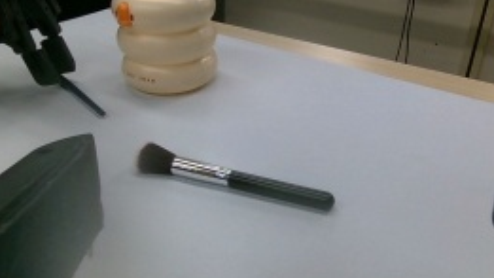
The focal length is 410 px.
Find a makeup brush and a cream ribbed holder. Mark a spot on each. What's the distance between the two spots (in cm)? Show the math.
Makeup brush: pixel (159, 163), depth ≈ 30.2 cm
Cream ribbed holder: pixel (161, 8), depth ≈ 37.2 cm
Gap across the image ≈ 13.4 cm
Depth gap = 37.2 − 30.2 = 7.0 cm
Distance = √(gap across the image² + depth gap²) = √(13.4² + 7.0²) = 15.1 cm
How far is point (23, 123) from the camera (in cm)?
37.2
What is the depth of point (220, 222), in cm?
26.5
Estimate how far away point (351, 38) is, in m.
1.619
